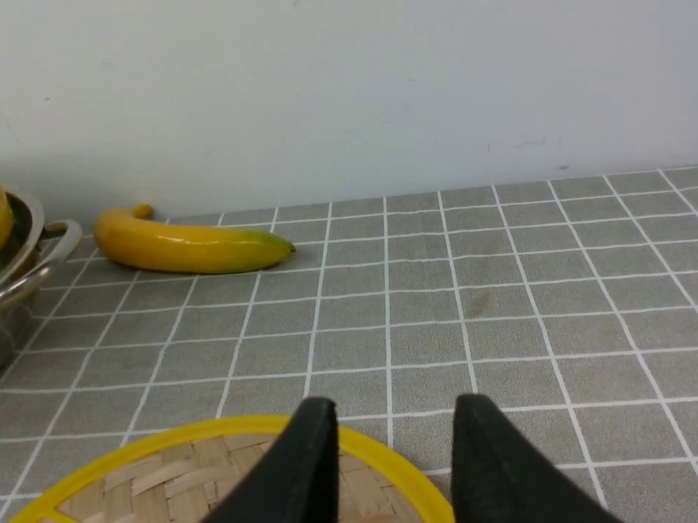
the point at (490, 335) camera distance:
0.402 metres.
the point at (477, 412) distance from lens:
0.104 metres.
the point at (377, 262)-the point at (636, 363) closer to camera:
The point at (636, 363).
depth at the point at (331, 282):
0.476 metres.
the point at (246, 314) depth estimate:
0.452 metres.
